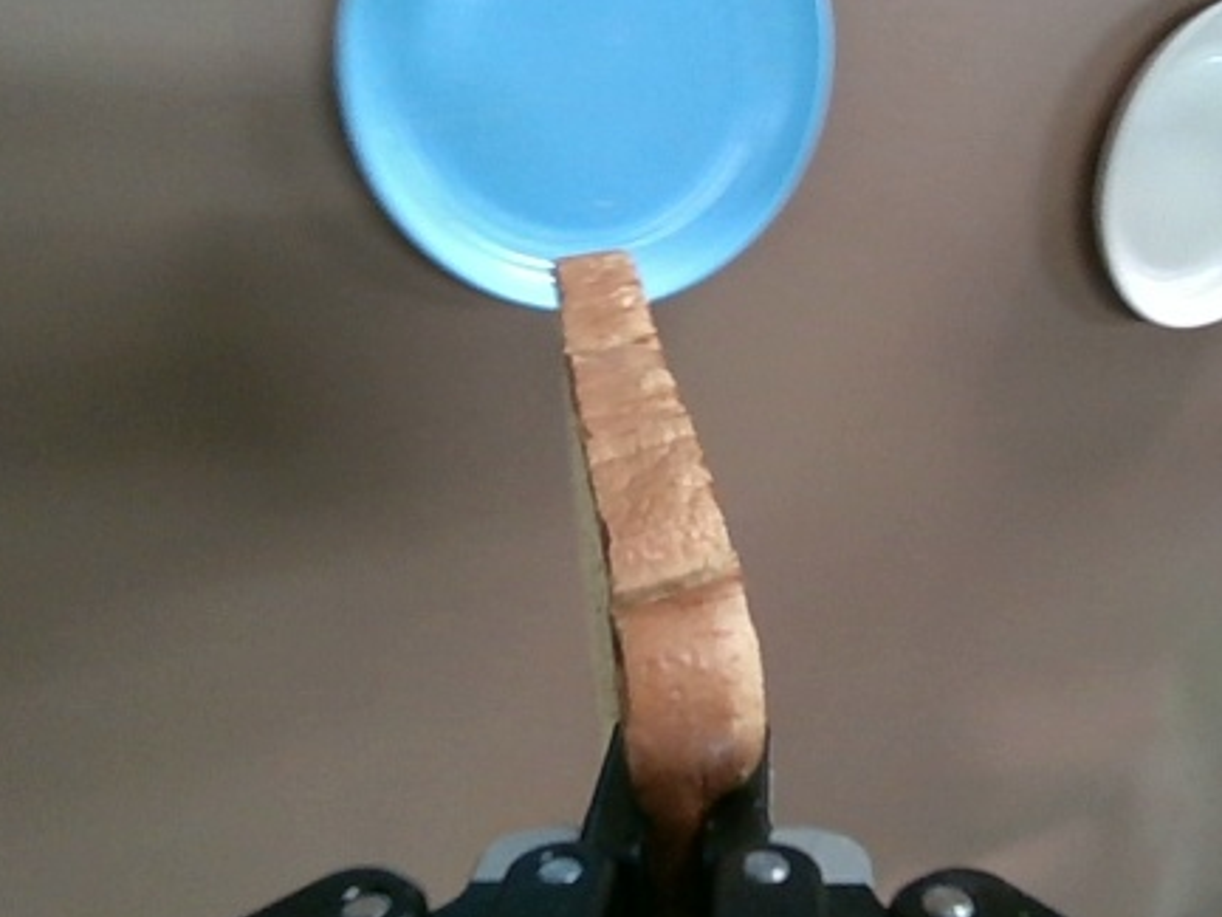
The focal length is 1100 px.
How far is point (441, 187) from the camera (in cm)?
42.7
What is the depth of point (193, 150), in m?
0.388
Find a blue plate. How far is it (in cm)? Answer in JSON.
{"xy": [588, 43], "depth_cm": 43.8}
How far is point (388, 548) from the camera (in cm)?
48.4
